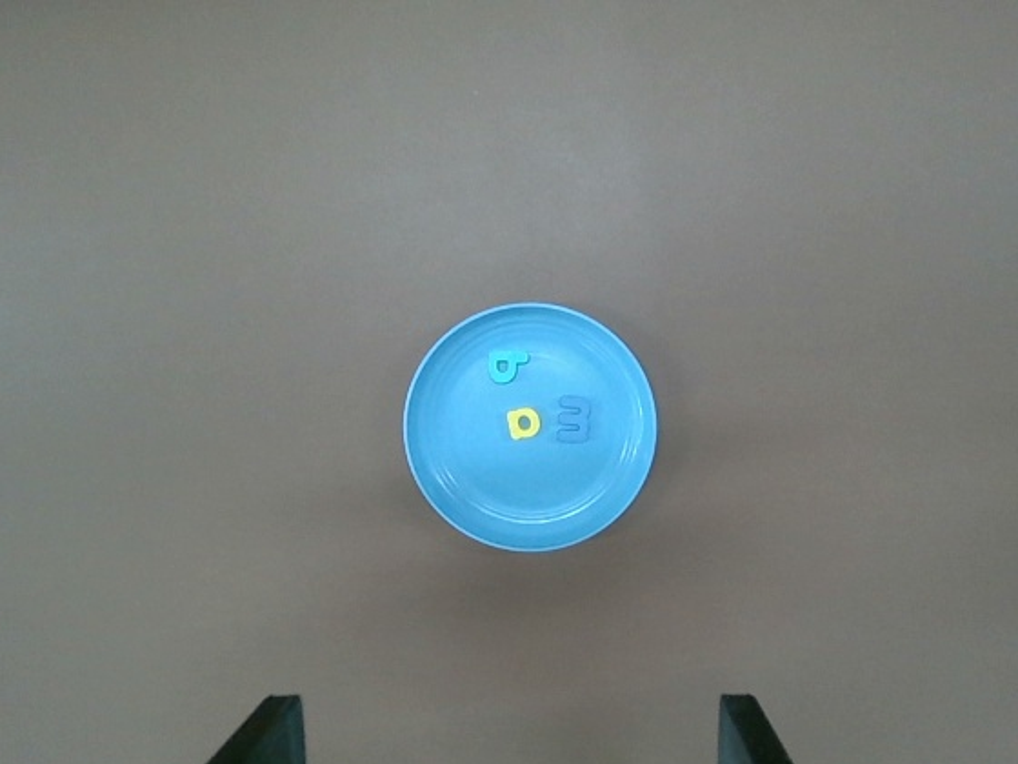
Is the blue plate more than 50cm wide, edge to edge?
no
Estimate how far from the lens the blue plate is.
57cm
